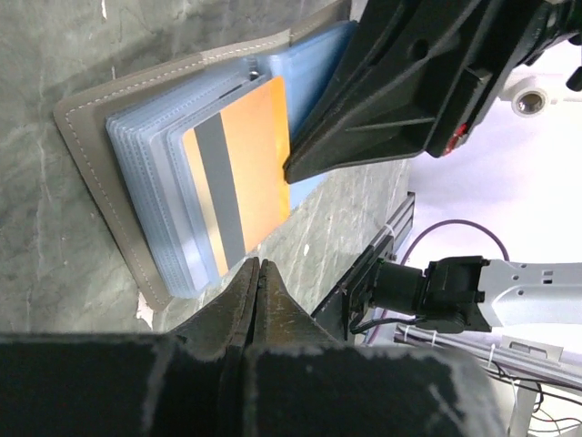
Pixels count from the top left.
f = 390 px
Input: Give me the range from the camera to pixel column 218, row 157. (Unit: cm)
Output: It's about 15.1 centimeters away.
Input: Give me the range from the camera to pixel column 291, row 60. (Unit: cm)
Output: It's about 16.8 centimeters away.
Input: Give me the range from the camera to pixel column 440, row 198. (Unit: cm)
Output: It's about 74.8 centimeters away.
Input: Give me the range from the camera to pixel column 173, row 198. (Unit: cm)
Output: It's about 14.6 centimeters away.
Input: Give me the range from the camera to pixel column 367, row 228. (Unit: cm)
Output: It's about 50.9 centimeters away.
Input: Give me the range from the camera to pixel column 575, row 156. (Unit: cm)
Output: It's about 63.0 centimeters away.
